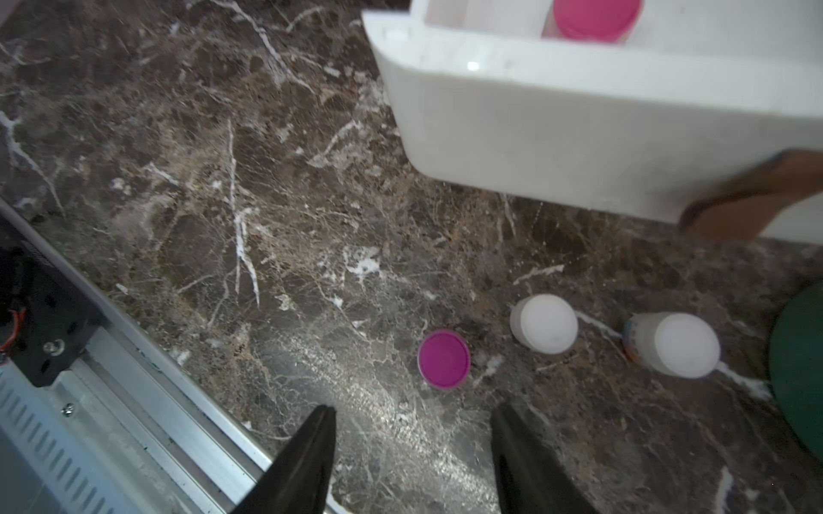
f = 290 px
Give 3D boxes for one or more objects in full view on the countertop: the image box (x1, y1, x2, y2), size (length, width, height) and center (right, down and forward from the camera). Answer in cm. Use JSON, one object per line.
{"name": "white capped bottle", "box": [623, 312, 720, 378], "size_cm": [3.7, 3.2, 3.4], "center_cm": [15.4, 4.9, 17.9]}

